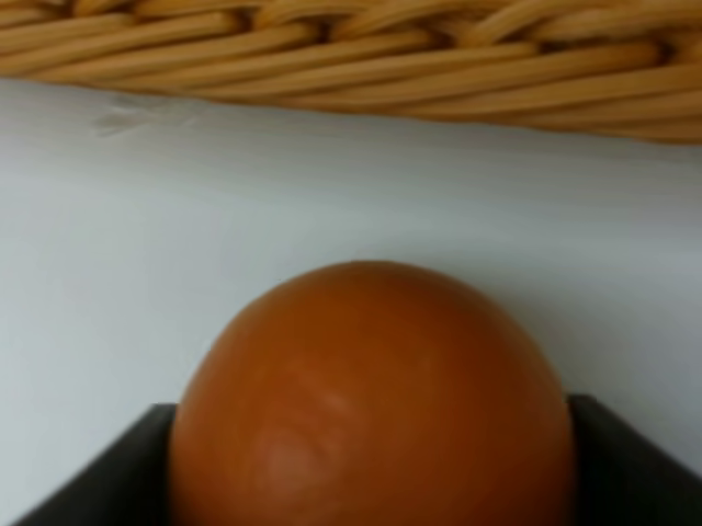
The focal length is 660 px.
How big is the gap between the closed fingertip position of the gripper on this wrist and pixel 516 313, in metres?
0.043

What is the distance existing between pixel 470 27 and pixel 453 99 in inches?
0.41

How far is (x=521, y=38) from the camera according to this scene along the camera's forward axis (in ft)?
0.295

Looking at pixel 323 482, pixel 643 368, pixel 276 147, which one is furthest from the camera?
pixel 276 147

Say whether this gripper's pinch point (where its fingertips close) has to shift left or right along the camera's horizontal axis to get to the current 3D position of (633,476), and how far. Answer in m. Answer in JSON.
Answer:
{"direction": "right", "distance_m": 0.033}

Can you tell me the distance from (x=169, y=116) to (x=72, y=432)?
7.9 centimetres

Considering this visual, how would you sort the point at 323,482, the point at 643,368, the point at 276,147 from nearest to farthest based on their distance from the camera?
the point at 323,482 < the point at 643,368 < the point at 276,147

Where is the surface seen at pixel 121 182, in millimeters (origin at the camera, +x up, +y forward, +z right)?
(21, 165, -57)

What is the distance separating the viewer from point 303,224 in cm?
15.4

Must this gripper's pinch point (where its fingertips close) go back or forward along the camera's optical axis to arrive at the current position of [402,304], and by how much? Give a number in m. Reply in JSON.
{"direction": "back", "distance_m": 0.024}

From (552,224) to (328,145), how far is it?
5.5 centimetres

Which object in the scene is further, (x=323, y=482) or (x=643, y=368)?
(x=643, y=368)

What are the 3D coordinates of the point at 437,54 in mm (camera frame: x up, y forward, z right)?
(28, 88, 12)

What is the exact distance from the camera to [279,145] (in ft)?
0.528

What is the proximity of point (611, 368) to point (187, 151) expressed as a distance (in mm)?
110

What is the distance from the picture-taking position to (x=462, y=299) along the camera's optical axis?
0.101 m

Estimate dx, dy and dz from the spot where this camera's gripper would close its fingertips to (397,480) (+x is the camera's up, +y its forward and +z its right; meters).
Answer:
(0.004, -0.038, 0.001)

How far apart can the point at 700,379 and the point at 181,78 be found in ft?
0.366

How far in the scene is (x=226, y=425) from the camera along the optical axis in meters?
0.091

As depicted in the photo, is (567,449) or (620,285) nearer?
(567,449)

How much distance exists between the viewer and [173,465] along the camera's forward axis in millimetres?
99

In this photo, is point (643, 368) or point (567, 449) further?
point (643, 368)

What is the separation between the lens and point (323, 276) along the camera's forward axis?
0.105 m

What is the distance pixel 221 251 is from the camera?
0.156m

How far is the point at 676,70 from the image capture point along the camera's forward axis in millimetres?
84

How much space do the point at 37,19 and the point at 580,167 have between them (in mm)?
110

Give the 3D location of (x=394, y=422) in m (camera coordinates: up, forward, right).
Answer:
(-0.020, 0.084, 0.006)
